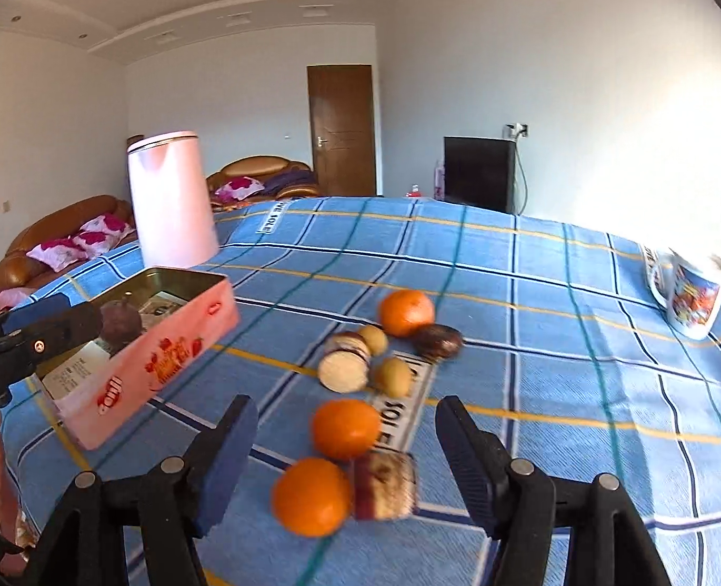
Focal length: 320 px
the point at column 544, row 189 to the point at column 444, row 93 straight line (m) = 1.35
the point at column 484, row 515 depth (from camera) (m) = 0.06
the point at column 544, row 189 distance from lens (m) = 1.38
estimated depth of the point at column 370, row 293 (m) = 0.34
3D distance between the point at column 429, row 161 and the point at column 454, row 76 (m) = 0.91
